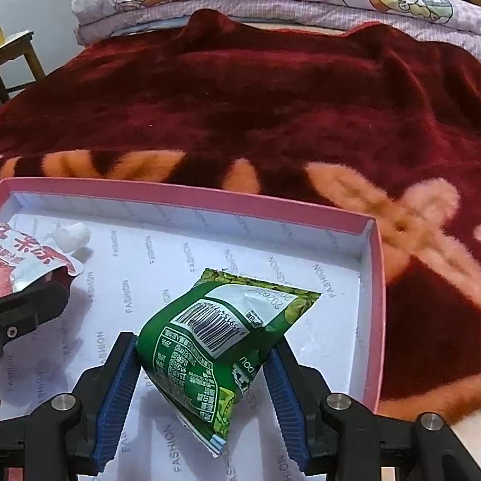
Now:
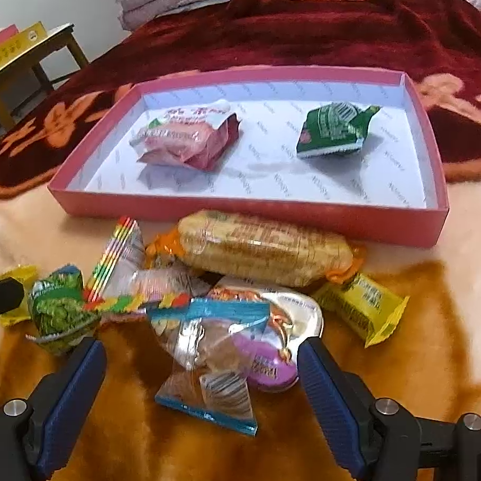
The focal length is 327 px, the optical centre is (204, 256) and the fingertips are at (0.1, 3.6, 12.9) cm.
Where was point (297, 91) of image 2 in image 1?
[198, 222]
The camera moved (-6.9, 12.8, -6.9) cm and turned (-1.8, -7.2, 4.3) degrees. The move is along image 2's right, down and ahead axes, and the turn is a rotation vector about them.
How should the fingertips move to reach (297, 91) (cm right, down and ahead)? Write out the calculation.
Same point in image 1: (198, 222)
Lens distortion: too large to triangulate
Depth by eye ~ 27.1 cm
Right of the camera ~ 8.8 cm
Down from the camera ~ -15.5 cm
Offset = (right, down, depth) - fingertips = (8.8, -15.5, 27.1) - (0.1, 3.6, 12.9) = (8.7, -19.1, 14.2) cm
Between the fingers? no
